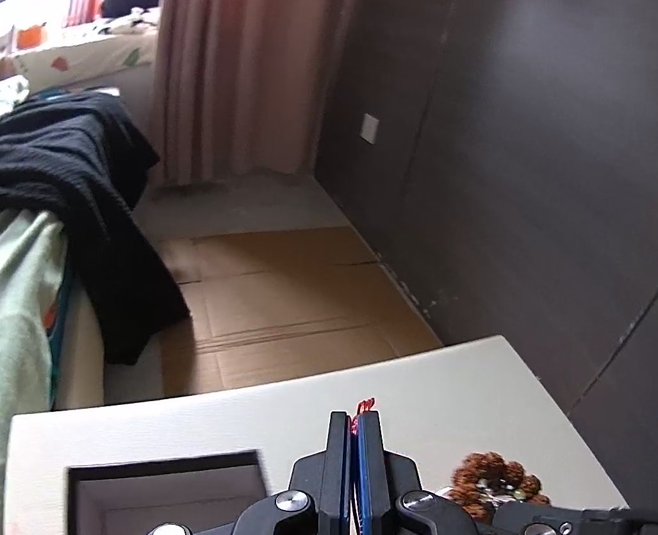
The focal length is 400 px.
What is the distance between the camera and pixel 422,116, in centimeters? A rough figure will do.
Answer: 99 centimeters
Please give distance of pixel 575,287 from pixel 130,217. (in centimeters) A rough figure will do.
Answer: 82 centimeters
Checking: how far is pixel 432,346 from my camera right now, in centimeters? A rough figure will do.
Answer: 97 centimeters
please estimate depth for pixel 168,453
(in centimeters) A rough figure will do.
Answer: 22 centimeters
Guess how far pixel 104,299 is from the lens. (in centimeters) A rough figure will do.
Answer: 63 centimeters
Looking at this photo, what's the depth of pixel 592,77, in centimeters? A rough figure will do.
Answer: 52 centimeters
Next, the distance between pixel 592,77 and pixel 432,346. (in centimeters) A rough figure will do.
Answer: 73 centimeters
